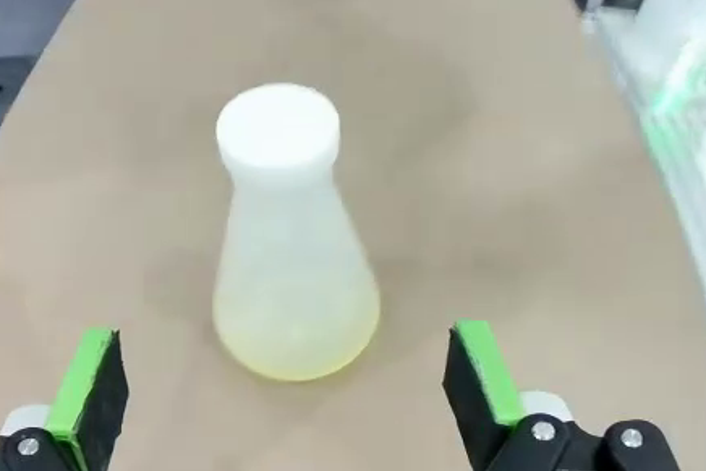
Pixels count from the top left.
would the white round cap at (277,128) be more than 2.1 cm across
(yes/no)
Yes.

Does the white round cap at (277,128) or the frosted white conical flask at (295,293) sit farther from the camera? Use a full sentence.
Seen from the camera, of the white round cap at (277,128) and the frosted white conical flask at (295,293) the further one is the frosted white conical flask.

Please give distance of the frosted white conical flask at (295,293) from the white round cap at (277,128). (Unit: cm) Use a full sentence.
The estimated distance from the white round cap at (277,128) to the frosted white conical flask at (295,293) is 8.7 cm.

